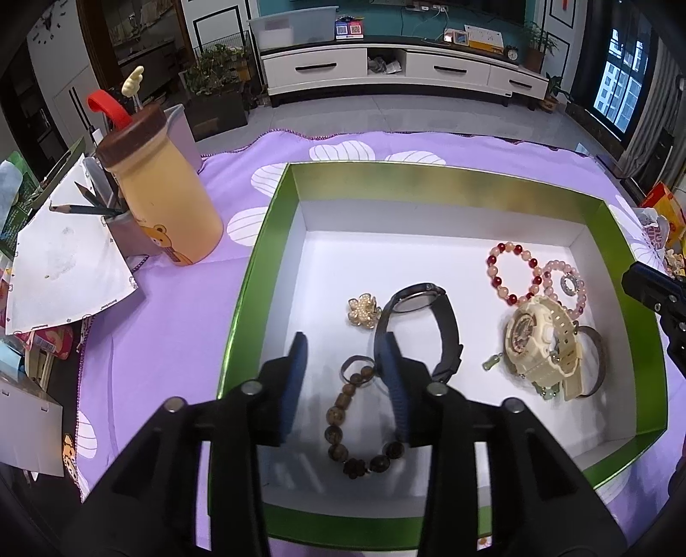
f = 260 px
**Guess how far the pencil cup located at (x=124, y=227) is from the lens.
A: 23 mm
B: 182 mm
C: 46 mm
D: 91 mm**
B: 182 mm

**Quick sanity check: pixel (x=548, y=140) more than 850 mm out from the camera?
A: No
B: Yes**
B: Yes

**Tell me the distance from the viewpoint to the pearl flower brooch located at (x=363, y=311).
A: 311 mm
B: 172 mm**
B: 172 mm

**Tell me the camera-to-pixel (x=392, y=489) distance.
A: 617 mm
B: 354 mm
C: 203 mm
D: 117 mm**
D: 117 mm

